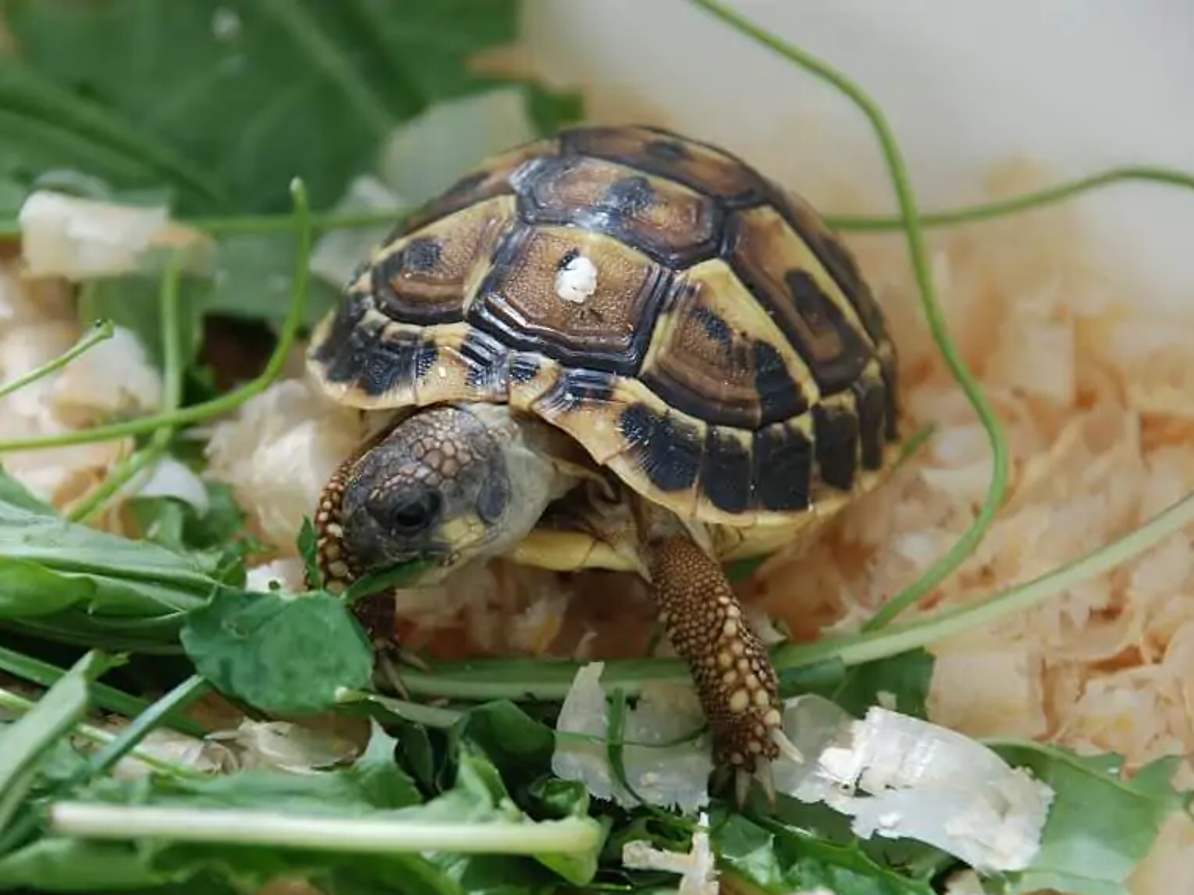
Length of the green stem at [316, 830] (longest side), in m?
Roughly 0.042 m
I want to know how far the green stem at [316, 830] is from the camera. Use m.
Roughly 0.158 m
